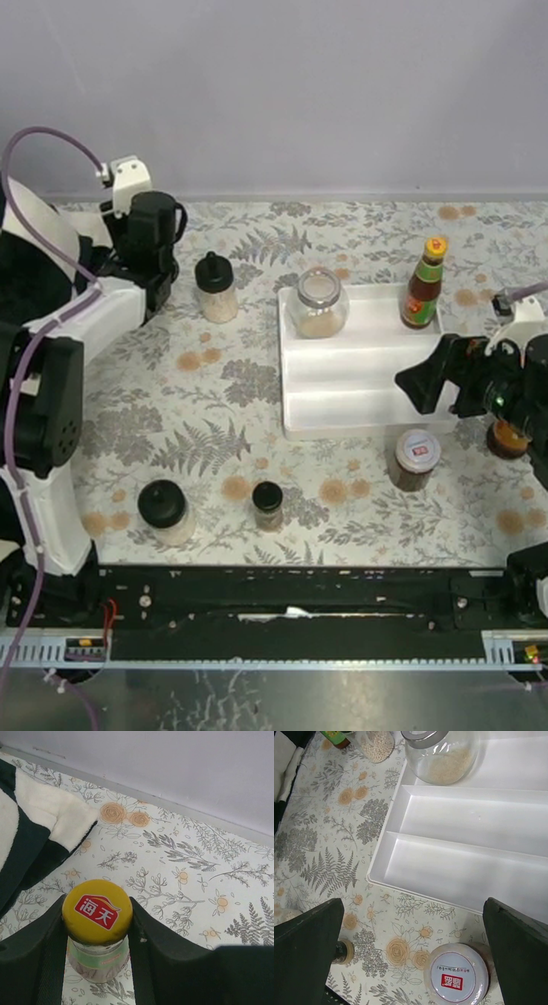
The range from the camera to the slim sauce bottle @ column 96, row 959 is 13 cm.
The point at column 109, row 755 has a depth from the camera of 36 cm.
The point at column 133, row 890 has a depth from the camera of 32 cm.
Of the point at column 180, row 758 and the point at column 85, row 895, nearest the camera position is the point at column 85, row 895.
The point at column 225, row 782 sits 34 cm from the camera.
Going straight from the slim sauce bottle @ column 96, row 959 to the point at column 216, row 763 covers 29 cm.
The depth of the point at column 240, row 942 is 31 cm.
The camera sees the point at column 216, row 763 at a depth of 32 cm.
